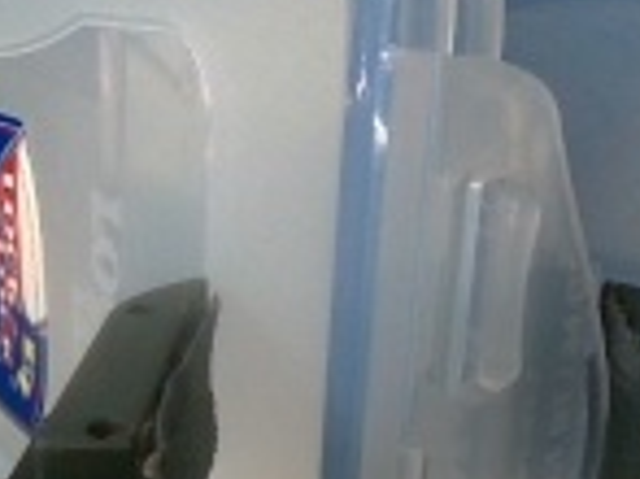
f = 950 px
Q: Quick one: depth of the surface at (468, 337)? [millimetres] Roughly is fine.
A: ~81 millimeters.
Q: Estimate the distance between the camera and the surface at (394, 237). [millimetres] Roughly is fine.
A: ~77 millimeters.
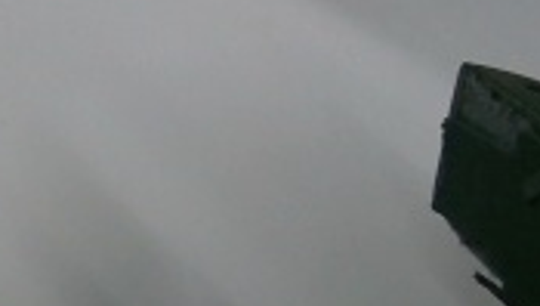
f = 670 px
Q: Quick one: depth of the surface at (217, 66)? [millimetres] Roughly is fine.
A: ~190 millimeters.
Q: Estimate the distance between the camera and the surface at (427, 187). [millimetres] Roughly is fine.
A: ~171 millimeters.
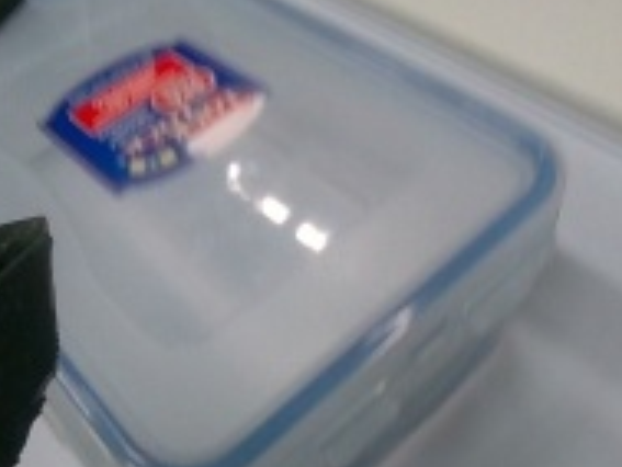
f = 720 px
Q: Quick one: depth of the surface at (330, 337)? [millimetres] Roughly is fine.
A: ~140 millimeters.
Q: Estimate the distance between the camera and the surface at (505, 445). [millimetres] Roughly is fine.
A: ~193 millimeters.
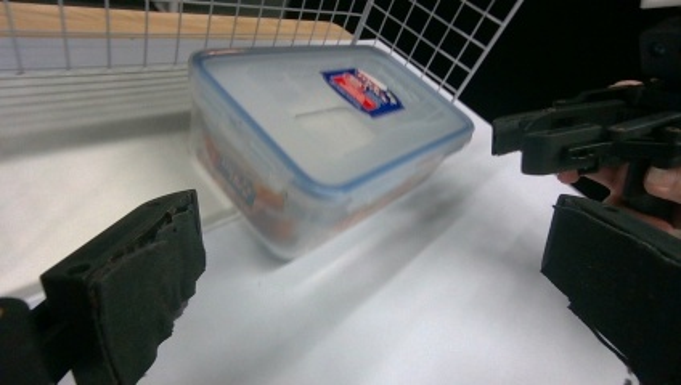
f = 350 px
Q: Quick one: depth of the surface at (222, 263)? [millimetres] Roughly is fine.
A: ~204 millimeters.
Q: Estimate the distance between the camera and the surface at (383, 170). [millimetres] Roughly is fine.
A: ~186 millimeters.
